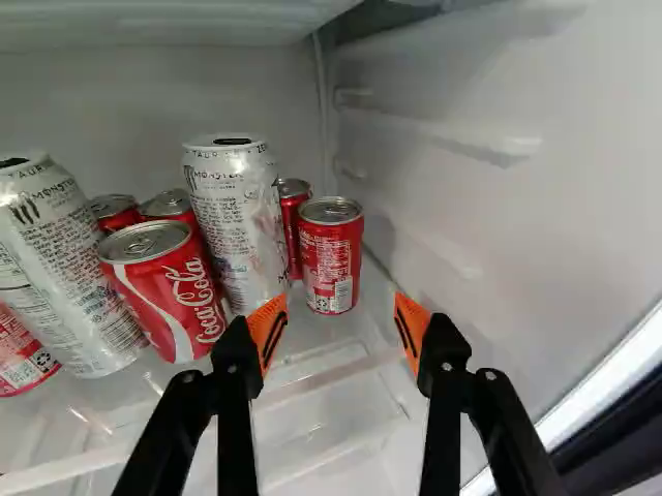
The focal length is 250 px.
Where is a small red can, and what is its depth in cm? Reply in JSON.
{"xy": [331, 256], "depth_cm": 20.7}
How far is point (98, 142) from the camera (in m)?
0.274
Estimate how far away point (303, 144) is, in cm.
36.7
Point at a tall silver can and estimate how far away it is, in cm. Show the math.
Pixel: (235, 222)
Edges: (201, 230), (279, 210)
Size in the image = sqrt((279 - 201)**2 + (230 - 210)**2) = 81 px
Real size ~ 6.0 cm
Distance = focal length * real size / size in the image = 250 * 6.0 / 81 = 18.5 cm
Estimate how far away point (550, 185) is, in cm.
12.6
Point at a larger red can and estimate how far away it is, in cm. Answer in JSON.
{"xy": [166, 293], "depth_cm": 16.0}
